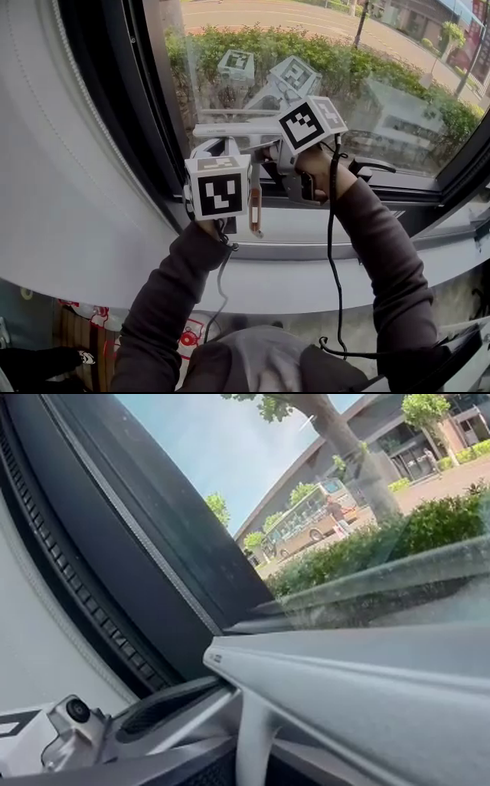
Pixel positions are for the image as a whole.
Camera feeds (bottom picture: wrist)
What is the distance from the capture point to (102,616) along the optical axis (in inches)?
6.60

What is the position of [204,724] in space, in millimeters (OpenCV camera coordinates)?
(-22, 67, 85)

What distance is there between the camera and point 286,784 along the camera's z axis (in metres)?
0.056

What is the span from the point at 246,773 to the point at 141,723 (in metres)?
0.079

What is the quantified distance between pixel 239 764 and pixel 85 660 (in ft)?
0.780

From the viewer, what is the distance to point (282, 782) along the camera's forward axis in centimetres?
5.8

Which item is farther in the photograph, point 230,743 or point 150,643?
point 150,643

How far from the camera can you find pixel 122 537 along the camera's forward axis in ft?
0.600

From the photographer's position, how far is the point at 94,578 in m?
0.168

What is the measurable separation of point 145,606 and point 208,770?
0.507ft

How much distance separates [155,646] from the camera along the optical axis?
0.176 meters

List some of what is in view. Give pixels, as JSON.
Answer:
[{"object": "squeegee", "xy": [433, 688]}]

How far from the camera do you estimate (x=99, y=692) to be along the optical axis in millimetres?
200

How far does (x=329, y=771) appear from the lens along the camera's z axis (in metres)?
0.051

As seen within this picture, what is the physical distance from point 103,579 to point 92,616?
0.117ft

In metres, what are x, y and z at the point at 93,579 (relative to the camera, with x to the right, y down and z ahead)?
(-0.141, -0.016, 0.168)
